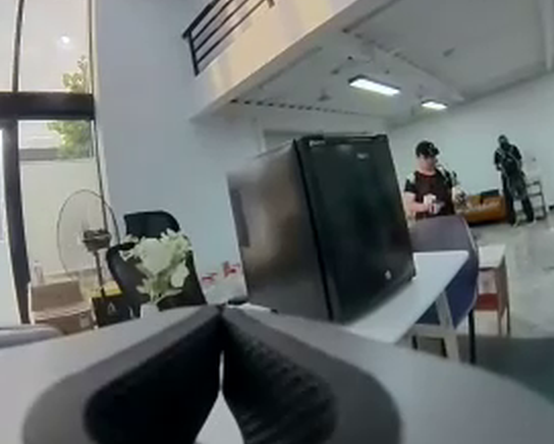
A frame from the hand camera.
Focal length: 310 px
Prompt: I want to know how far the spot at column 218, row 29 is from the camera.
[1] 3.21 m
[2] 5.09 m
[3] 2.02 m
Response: [1] 3.21 m

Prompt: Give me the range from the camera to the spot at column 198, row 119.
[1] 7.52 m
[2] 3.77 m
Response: [2] 3.77 m

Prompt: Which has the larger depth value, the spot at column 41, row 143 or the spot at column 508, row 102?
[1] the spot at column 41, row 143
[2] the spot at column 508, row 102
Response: [2] the spot at column 508, row 102

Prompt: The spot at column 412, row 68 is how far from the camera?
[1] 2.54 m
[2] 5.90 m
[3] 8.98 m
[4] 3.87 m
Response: [4] 3.87 m

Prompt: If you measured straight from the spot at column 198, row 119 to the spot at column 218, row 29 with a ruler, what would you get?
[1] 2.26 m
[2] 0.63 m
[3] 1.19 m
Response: [3] 1.19 m

